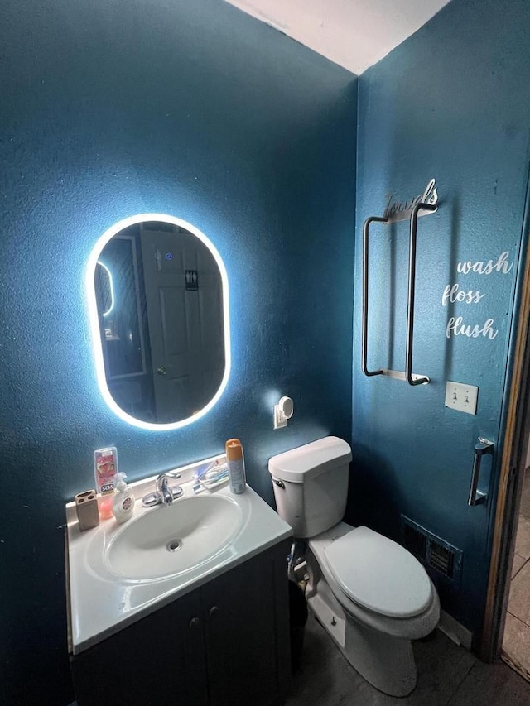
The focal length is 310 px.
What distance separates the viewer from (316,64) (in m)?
1.34

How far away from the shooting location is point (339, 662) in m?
1.31

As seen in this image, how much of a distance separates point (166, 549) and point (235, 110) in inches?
63.8

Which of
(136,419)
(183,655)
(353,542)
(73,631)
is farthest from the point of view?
(353,542)

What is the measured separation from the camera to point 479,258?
3.70 feet

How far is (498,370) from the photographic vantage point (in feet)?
3.66

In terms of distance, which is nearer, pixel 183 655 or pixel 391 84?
pixel 183 655

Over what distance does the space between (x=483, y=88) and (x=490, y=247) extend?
1.73ft

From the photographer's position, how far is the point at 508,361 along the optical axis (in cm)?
108

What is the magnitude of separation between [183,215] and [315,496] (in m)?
1.28

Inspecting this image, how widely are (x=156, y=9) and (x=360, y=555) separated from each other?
2.10 m

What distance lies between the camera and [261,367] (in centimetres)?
138

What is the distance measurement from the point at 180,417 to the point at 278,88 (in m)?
1.38

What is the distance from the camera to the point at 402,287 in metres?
1.40

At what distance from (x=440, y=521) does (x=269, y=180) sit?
1.63 m

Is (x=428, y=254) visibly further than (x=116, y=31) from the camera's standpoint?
Yes

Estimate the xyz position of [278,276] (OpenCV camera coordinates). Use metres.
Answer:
(0.06, -0.33, 1.37)

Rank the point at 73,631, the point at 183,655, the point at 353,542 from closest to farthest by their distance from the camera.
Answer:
the point at 73,631, the point at 183,655, the point at 353,542

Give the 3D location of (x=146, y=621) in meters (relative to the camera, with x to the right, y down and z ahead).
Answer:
(-0.29, 0.67, 0.78)

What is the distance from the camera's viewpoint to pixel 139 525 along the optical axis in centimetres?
106

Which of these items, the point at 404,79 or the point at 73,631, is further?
the point at 404,79

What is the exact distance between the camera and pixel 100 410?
107 centimetres

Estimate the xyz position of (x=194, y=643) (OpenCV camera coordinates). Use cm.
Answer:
(-20, 81, 87)
